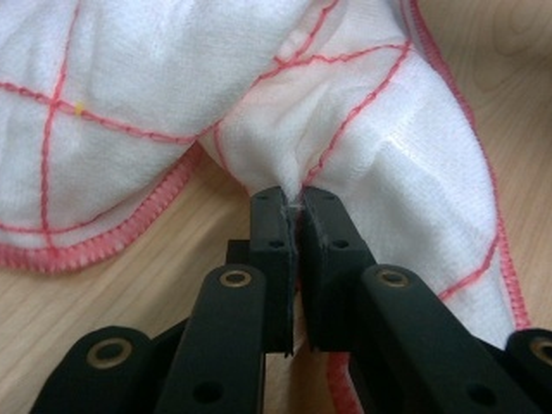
1. Determine the additional camera distance of the point at <133, 119> over the point at <366, 307>. No need to be exact. Tell me briefly.
0.03 m.
2. Identify the one closer to the camera: the point at <547, 88> or the point at <421, 112>. Answer in a sentence.
The point at <421, 112> is nearer the lens.
3. Based on this photo, what's the distance between the point at <489, 31> and the point at <421, 112>? No need to be exact. Tell me briefly.
About 0.13 m apart.
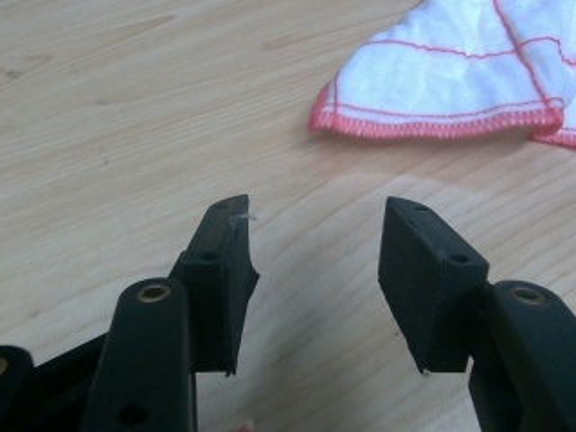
4. Determine the additional camera distance of the point at <166, 116> over the point at <171, 233>. No need to be exact. Tell me briefly.
0.03 m.
5. Identify the one closer to the camera: the point at <243, 389> or the point at <488, 137>. Answer in a sentence.
The point at <243, 389> is nearer the lens.
6. Based on this photo, what's the distance between the point at <171, 233> and the point at <137, 135>? No need to be exact. Tell me briefly.
About 0.06 m apart.
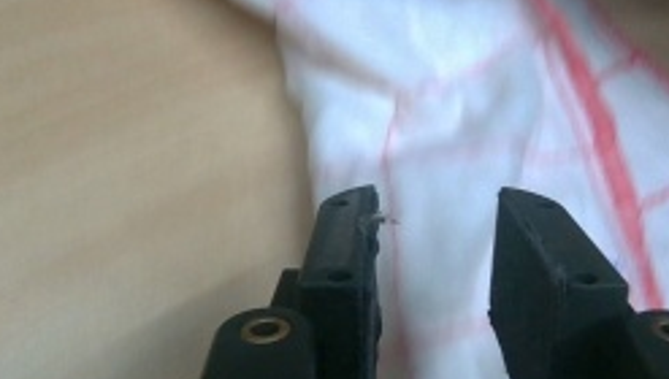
7. Identify the one closer to the camera: the point at <618, 236> or the point at <367, 364>. Answer in a sentence.
The point at <367, 364> is nearer the lens.
8. Based on this photo, what's the distance between the point at <656, 106> and the point at <367, 364>? No need to be exact. Tell me briefly.
About 0.18 m apart.
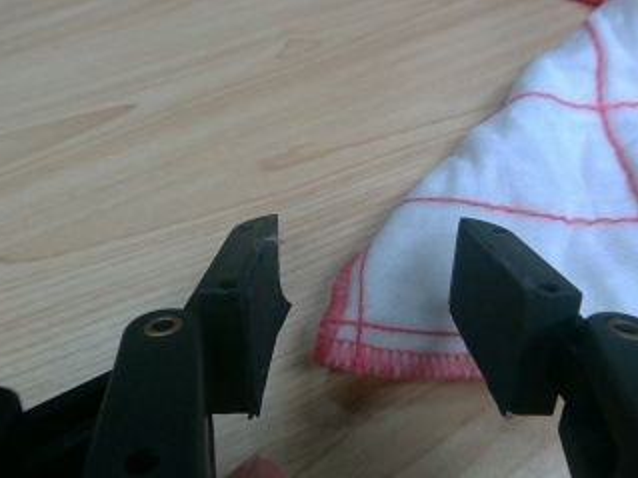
9. Identify the one closer to the camera: the point at <435, 131> or the point at <439, 459>. Answer in a sentence.
The point at <439, 459> is nearer the lens.
10. Based on this photo, what's the distance between the point at <39, 29> and the point at <341, 395>? No need to be exact. Tell me briefly.
About 0.22 m apart.
